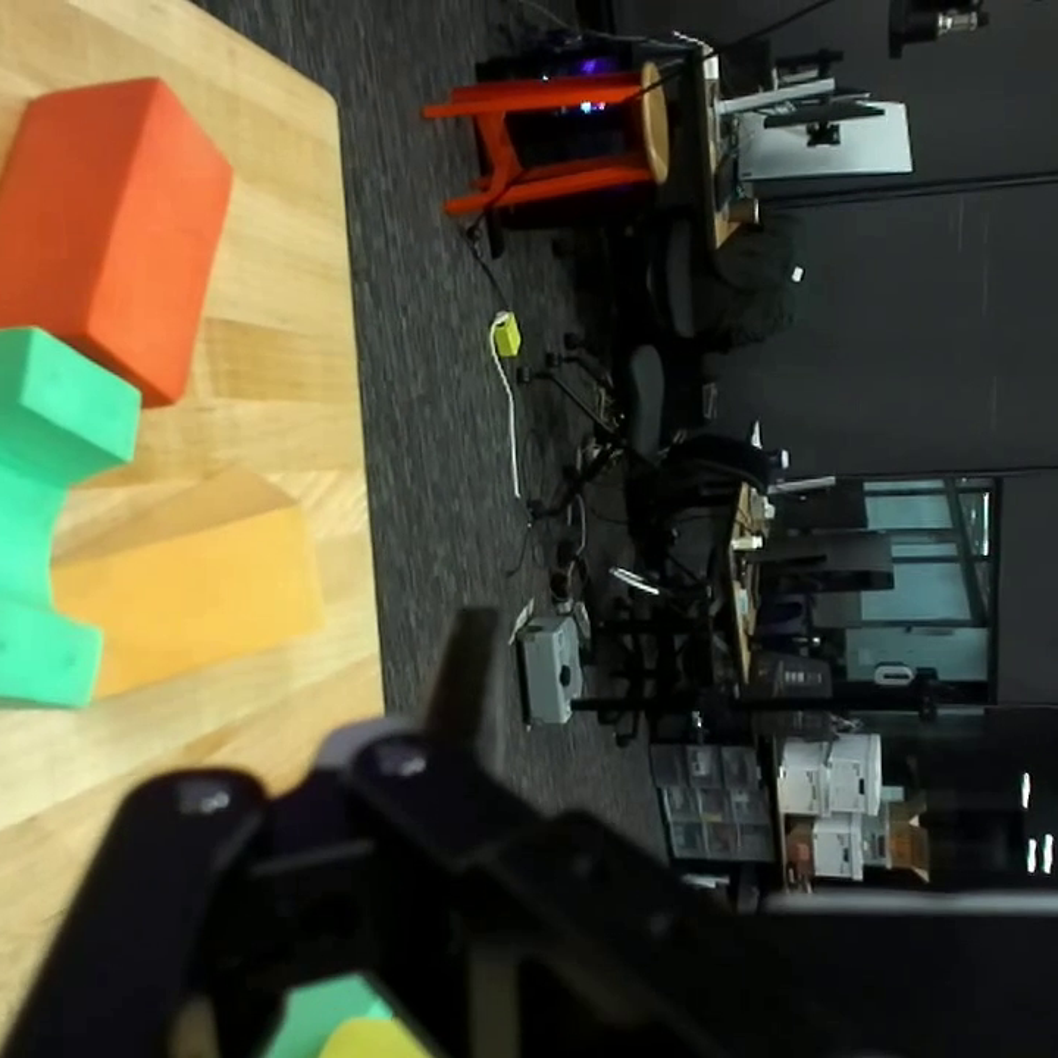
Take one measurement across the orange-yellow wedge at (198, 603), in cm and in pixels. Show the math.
Actual span ≈ 4.8 cm
Edges: (158, 506), (223, 662)
Span in pixels = √((223 - 158)² + (662 - 506)²) = 169 px
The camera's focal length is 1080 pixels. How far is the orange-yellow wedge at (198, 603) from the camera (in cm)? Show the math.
Depth = focal length · actual span / span in pixels = 1080 · 4.8 / 169 = 30.7 cm
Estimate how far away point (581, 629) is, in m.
4.517
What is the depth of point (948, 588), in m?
5.257
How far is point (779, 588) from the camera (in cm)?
543.9
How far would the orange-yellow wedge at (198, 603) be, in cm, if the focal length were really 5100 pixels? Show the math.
Depth = focal length · actual span / span in pixels = 5100 · 4.8 / 169 = 144.9 cm
